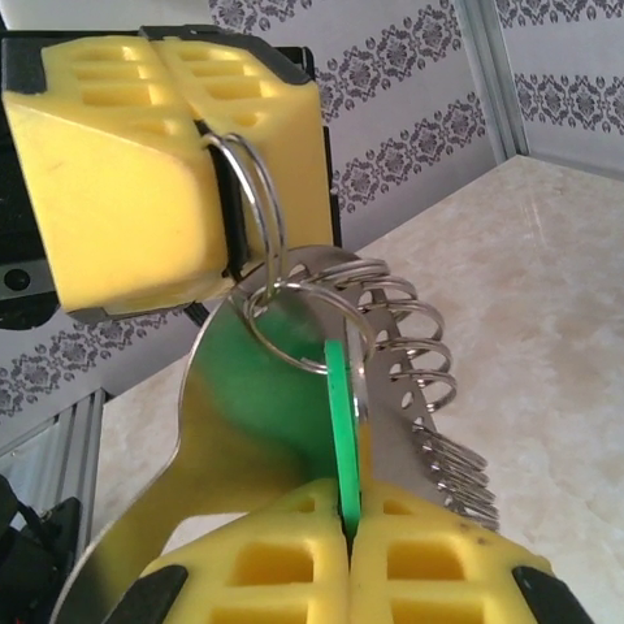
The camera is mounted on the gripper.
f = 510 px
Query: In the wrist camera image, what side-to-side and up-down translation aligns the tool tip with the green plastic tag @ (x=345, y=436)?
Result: 0.1 cm left and 2.6 cm up
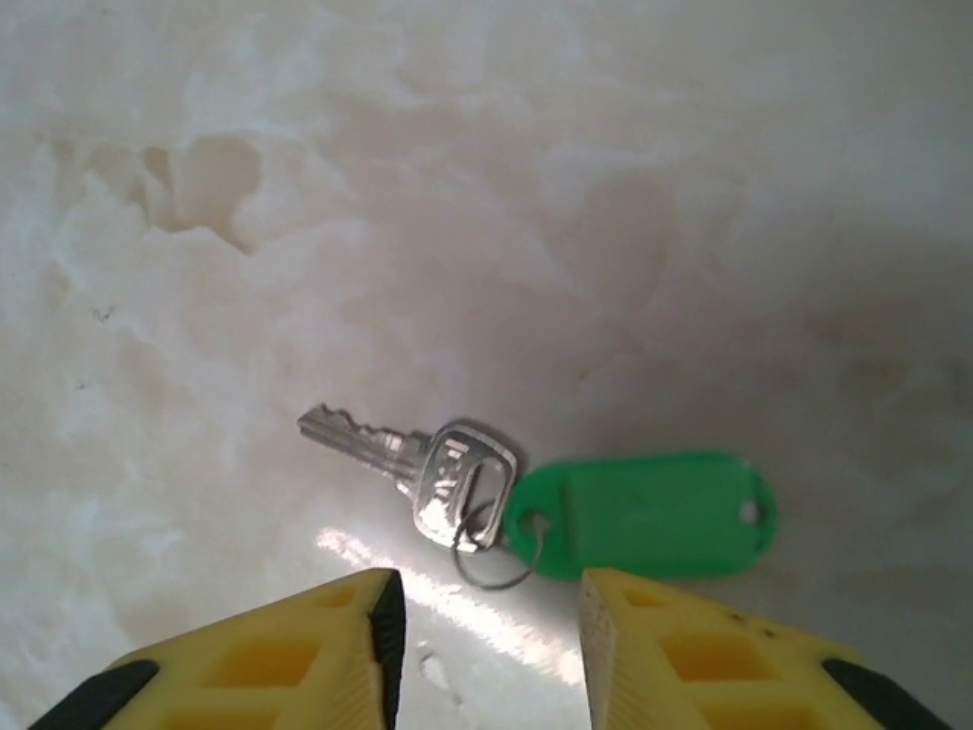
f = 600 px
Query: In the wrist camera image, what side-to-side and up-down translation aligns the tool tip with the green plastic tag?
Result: 3.3 cm right and 0.3 cm up
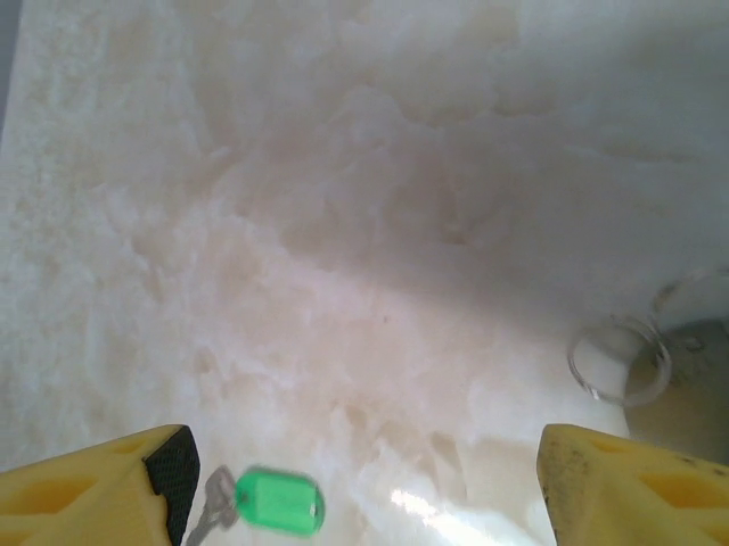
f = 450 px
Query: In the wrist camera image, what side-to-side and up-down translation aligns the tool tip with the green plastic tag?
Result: 3.7 cm left and 9.3 cm down
